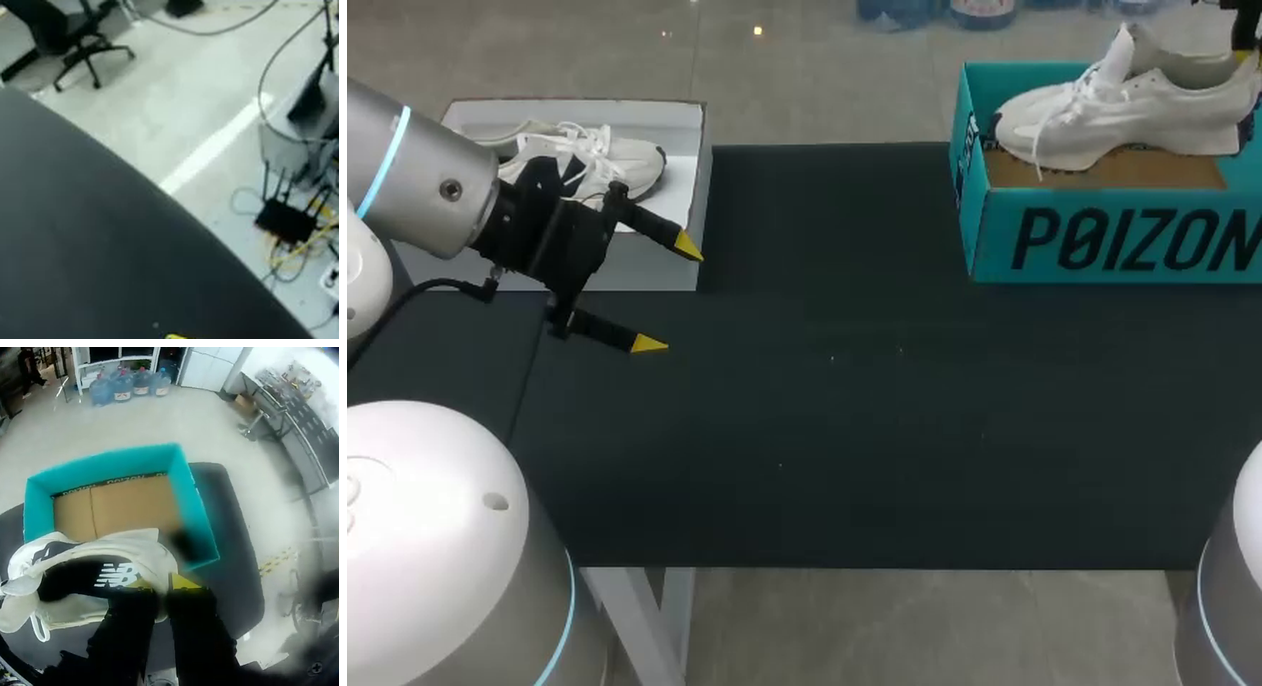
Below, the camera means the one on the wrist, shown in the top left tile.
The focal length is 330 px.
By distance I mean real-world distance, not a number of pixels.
[INFO] the point at (218, 11) to the point at (297, 115) dist: 74 inches
[INFO] closer to camera (the point at (313, 101) vs the point at (218, 11)): The point at (313, 101)
[INFO] the point at (69, 36) to the point at (238, 176) straight line: 58 inches
[INFO] viewer distance to the point at (174, 248): 15 inches
